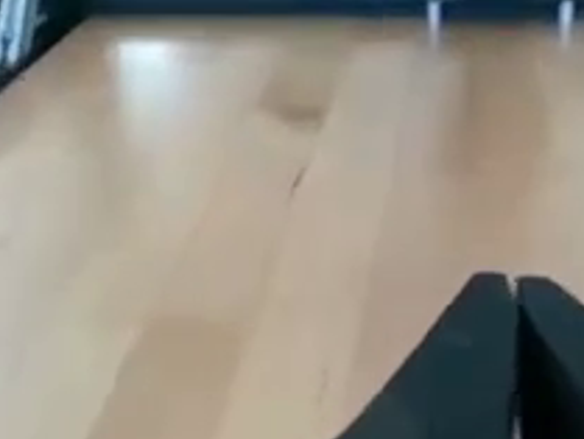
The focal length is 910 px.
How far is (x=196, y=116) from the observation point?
63.3 cm

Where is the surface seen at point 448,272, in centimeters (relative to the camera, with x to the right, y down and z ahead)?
(7.7, 2.6, 43.7)

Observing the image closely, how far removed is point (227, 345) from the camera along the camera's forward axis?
40.2 centimetres

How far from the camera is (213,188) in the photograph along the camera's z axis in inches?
21.12

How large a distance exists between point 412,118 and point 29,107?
273 millimetres

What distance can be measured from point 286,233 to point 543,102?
23.7 centimetres

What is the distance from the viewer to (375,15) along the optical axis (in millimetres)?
798

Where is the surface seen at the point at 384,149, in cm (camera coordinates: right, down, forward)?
(5.9, -4.4, 56.5)

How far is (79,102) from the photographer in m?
0.676

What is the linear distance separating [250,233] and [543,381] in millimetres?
398

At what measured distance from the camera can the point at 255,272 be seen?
0.453m

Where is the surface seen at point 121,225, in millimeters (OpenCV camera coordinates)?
(-89, 2, 508)

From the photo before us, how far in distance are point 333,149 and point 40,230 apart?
0.178 metres

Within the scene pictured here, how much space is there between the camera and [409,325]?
0.403 meters

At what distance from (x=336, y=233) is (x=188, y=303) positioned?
90 millimetres

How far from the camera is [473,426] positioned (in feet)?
0.223

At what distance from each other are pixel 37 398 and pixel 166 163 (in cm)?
21.7

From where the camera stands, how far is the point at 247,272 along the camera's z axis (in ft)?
1.488
